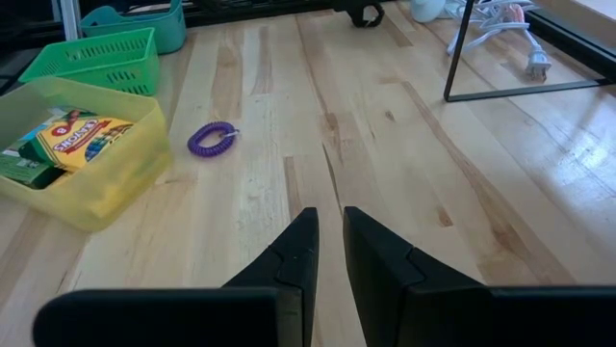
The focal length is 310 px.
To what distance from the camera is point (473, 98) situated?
0.372 metres

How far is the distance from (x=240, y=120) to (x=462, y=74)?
295mm

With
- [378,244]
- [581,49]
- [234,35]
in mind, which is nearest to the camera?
[378,244]

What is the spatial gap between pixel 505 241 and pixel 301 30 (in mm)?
466

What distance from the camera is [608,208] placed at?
9.97 inches

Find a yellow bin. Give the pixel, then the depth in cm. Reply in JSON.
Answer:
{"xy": [111, 183], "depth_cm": 27.2}

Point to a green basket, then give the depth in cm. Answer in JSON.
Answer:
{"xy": [91, 58], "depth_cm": 45.9}

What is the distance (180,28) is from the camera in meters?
0.530

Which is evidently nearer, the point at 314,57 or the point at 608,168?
the point at 608,168

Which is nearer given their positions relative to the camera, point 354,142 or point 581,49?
point 354,142

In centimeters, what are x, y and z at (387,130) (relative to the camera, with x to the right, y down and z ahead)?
(8.9, -4.6, 34.4)

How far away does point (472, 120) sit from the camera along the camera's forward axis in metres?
0.344

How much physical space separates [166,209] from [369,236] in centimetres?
25.5

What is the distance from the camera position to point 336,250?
248mm

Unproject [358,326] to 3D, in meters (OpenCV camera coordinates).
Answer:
(0.035, 0.101, 0.207)

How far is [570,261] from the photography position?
22.5 centimetres

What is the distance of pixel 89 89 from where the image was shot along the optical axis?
333 mm

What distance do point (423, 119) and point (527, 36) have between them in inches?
8.75

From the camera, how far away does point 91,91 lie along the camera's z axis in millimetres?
333
